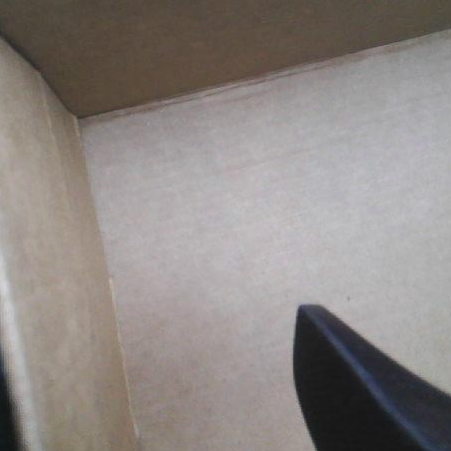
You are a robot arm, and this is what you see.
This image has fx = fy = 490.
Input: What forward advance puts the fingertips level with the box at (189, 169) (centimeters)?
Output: 8.1 cm.
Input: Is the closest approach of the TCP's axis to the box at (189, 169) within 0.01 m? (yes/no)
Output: No.
